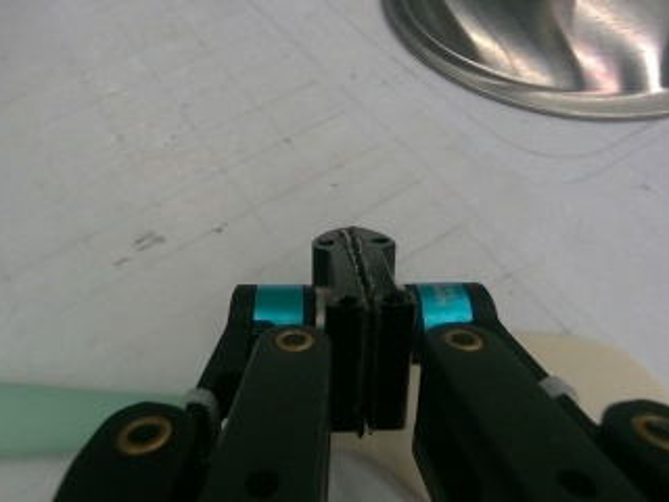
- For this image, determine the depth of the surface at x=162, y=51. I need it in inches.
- Depth: 7.0 inches.
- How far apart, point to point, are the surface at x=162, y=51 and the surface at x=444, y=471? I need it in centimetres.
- They're about 17.9 centimetres apart.
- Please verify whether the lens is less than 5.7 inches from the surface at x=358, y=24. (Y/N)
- N
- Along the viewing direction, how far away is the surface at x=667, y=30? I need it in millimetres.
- The camera is 170 millimetres from the surface at x=667, y=30.
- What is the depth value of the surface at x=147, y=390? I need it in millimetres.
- Maybe 107 millimetres.
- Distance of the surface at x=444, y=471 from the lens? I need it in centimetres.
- It's roughly 6.7 centimetres from the lens.
